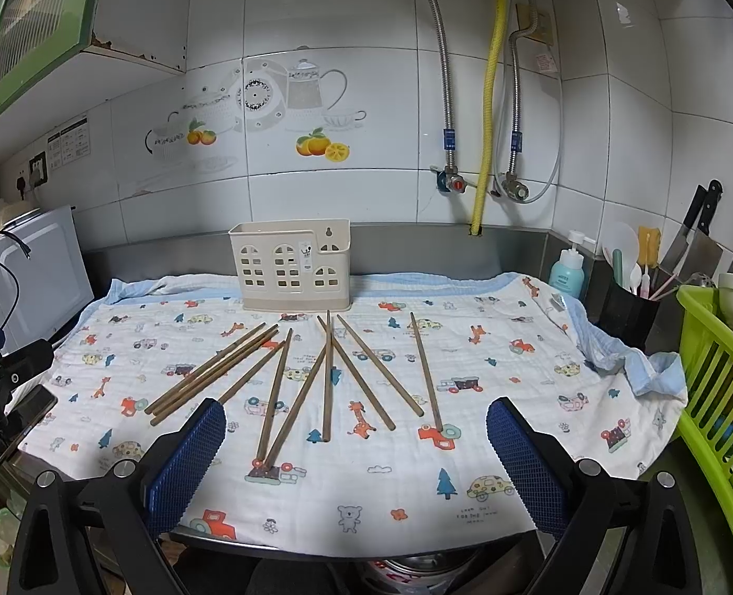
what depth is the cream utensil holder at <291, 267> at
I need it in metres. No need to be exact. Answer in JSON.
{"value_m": 0.50}
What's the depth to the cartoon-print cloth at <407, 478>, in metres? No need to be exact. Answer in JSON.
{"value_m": 0.26}
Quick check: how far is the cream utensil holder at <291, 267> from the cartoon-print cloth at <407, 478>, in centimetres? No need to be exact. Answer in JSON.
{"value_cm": 36}
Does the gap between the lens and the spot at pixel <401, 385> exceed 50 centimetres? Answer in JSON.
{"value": false}
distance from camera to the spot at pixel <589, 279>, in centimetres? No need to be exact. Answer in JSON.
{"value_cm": 50}
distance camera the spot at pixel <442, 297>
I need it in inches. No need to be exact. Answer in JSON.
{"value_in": 23}
